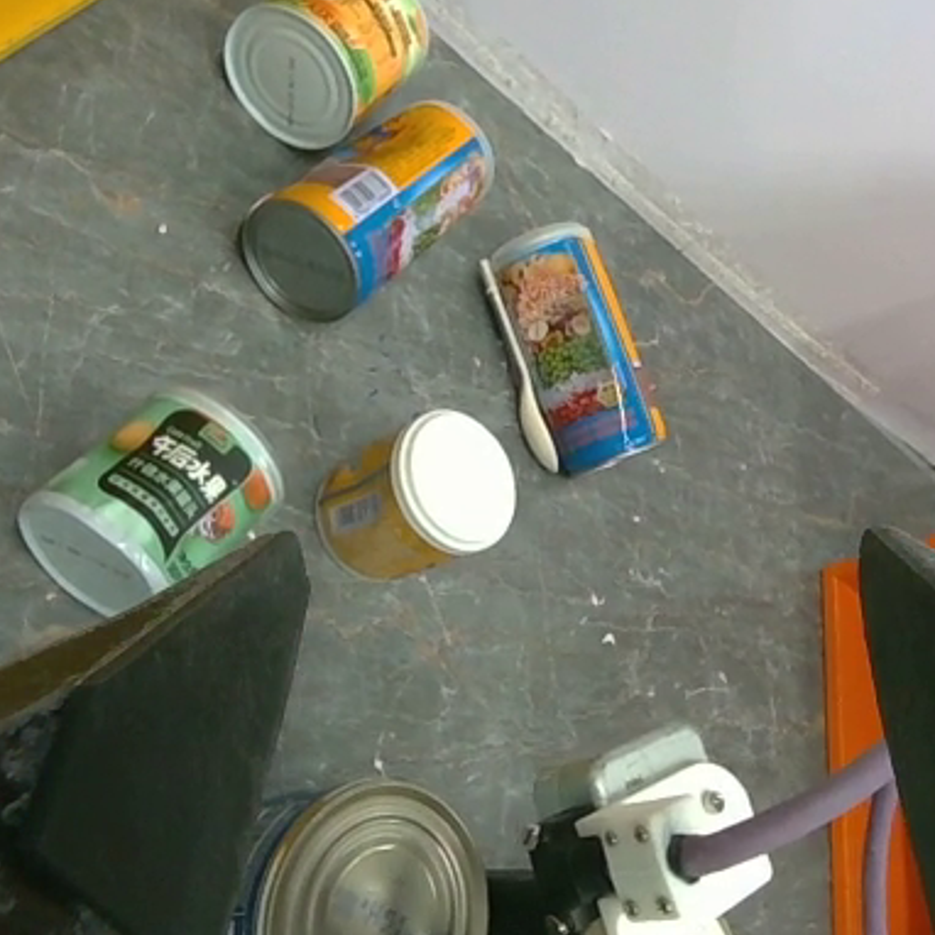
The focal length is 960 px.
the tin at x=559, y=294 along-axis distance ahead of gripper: 0.34 m.
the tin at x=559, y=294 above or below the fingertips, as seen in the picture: Above.
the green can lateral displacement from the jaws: 0.15 m left.
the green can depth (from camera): 0.34 m.
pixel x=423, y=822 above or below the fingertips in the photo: Below.
